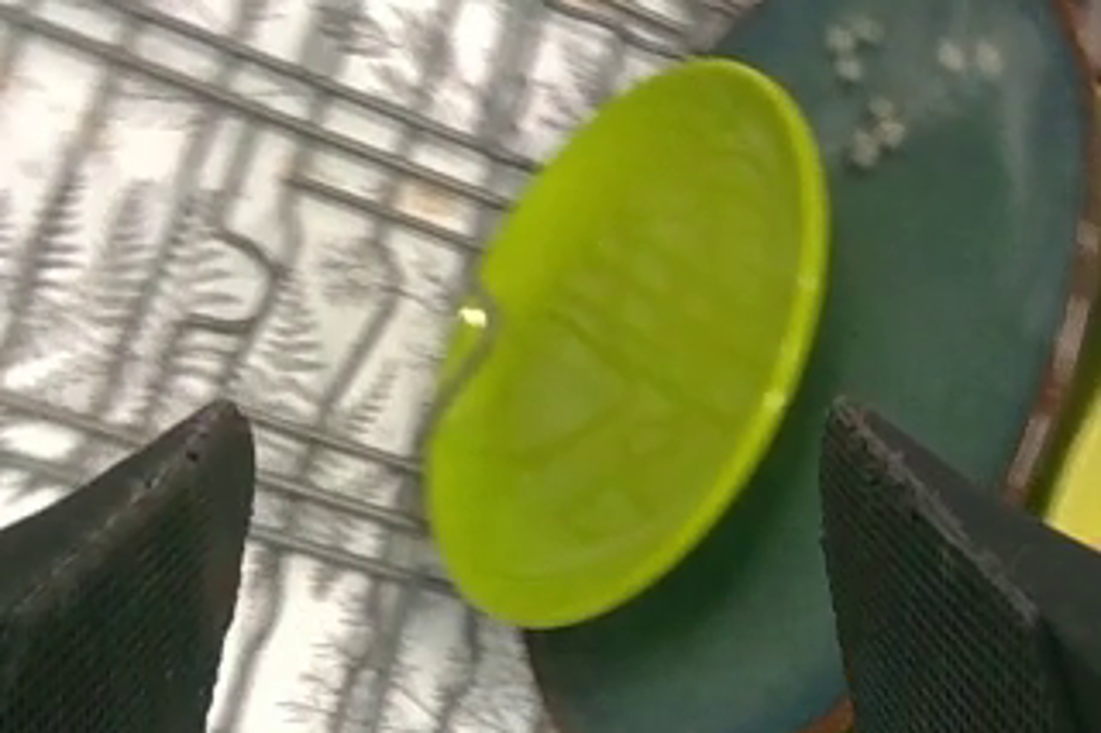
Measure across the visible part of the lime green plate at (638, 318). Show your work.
Physical size: about 14.5 cm
Edge pixels: (516, 621), (744, 67)
Size in pixels = sqrt((744 - 516)^2 + (621 - 67)^2) = 599 px
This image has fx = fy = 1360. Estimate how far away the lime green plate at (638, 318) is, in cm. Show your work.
Depth = focal length * physical size / size in pixels = 1360 * 14.5 / 599 = 32.9 cm
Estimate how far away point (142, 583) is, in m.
0.108
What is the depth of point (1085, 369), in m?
0.253
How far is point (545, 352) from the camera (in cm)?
37.6
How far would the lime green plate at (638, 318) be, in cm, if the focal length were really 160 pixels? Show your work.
Depth = focal length * physical size / size in pixels = 160 * 14.5 / 599 = 3.9 cm
